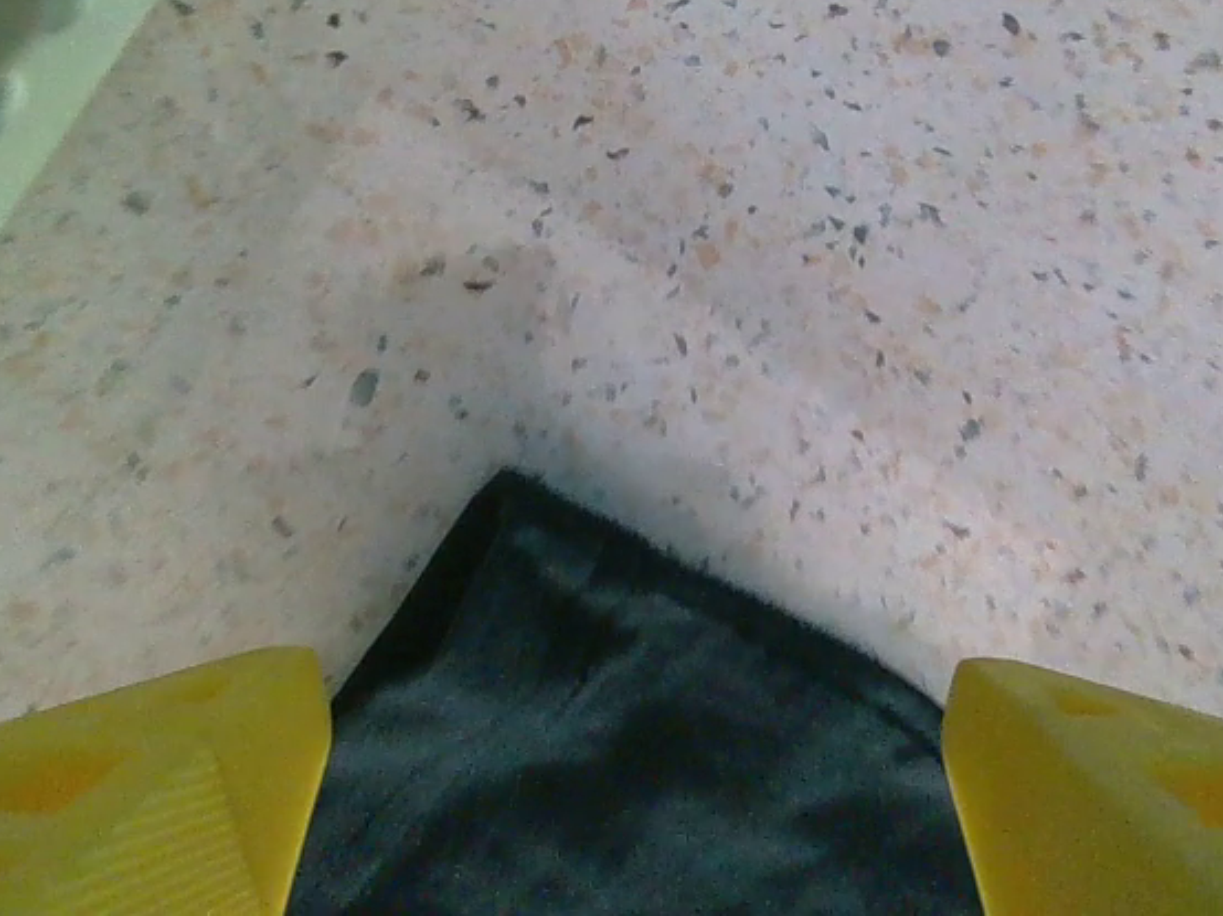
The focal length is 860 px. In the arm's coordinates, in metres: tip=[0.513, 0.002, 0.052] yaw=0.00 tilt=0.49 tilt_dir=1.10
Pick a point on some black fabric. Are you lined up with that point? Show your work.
Black fabric: at (581, 727)
Going straight down, the gripper lands at: (581, 611)
Gap right in the image ≈ 0.000 m
Gap up in the image ≈ -0.018 m
Image right, in the arm's axes = (cos(yaw), sin(yaw)) = (cos(0.00), sin(0.00)) = (1.000, 0.000)
Image up, in the arm's axes = (-sin(yaw), cos(yaw)) = (0.000, 1.000)
Move = gap right × image right + gap up × image up = 0.000 × (1.000, 0.000) + (-0.018) × (0.000, 1.000) = (0.000, -0.018) m
Target = tip + move = (0.513, 0.002) + (0.000, -0.018) = (0.513, -0.016) m
Length of the move = √(0.000² + (-0.018)²) = 0.018 m
Lined up (within 0.02 m)? 0.018 < 0.02, so yes
